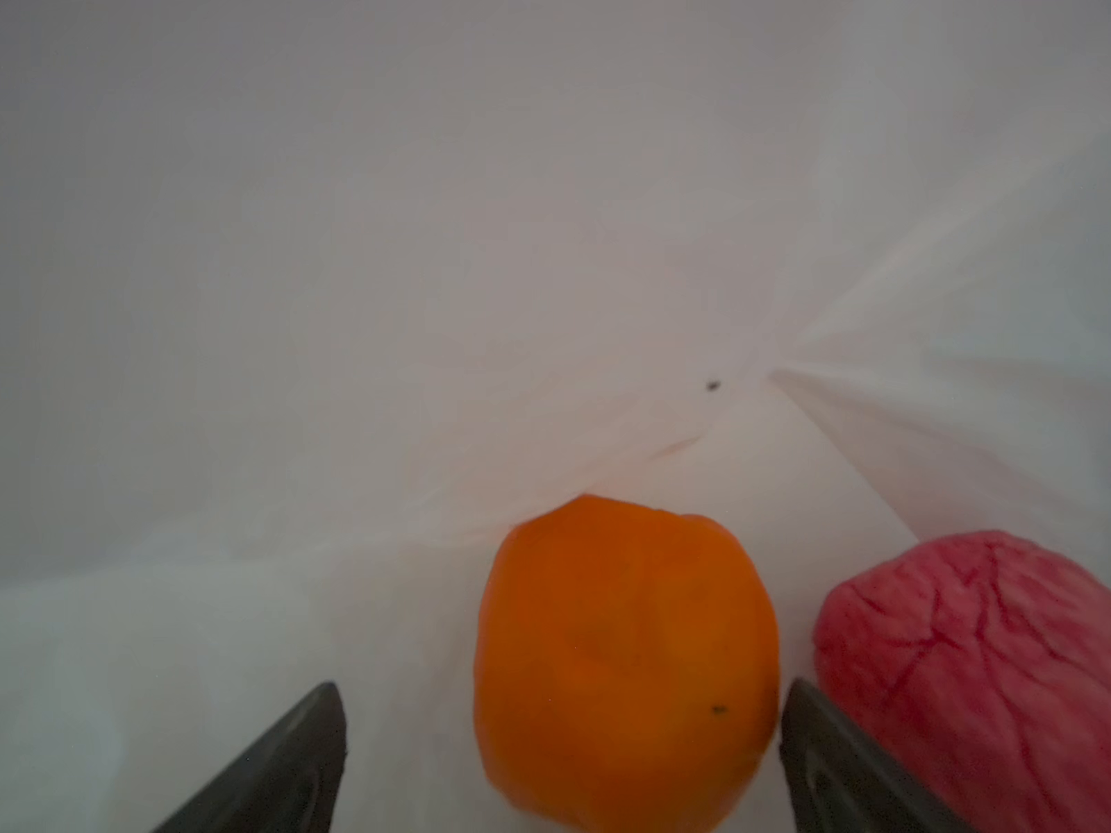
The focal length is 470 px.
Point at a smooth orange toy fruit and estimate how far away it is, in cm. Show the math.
Position in the image: (628, 632)
Edges: (475, 664), (778, 664)
Size in the image = 778 − 475 = 303 px
Physical size ≈ 6.0 cm
Distance = focal length × physical size / size in the image = 470 × 6.0 / 303 = 9.3 cm
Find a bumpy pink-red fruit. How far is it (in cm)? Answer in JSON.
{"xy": [1012, 681], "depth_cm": 9.3}
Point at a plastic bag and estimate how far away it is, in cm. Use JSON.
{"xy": [355, 275], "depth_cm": 22.6}
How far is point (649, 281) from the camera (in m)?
0.24
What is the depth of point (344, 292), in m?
0.23
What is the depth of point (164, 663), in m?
0.15
